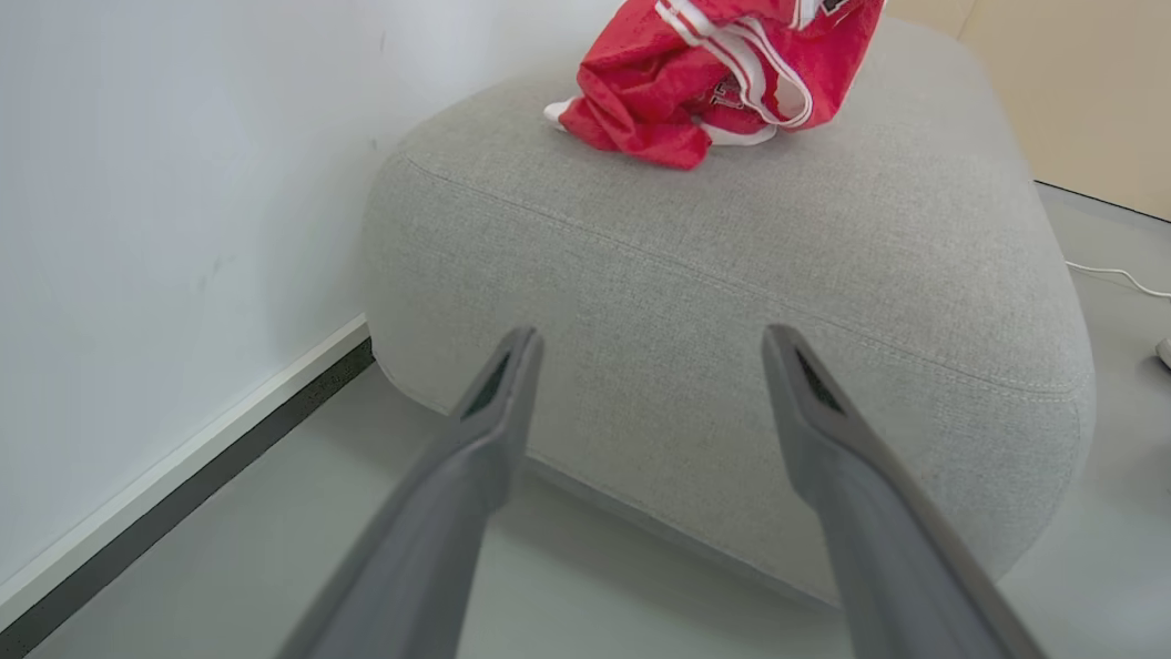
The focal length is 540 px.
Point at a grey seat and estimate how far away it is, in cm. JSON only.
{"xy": [856, 232], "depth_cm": 36.4}
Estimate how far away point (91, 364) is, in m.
0.370
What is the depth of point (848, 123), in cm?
47.2
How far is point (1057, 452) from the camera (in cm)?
32.0
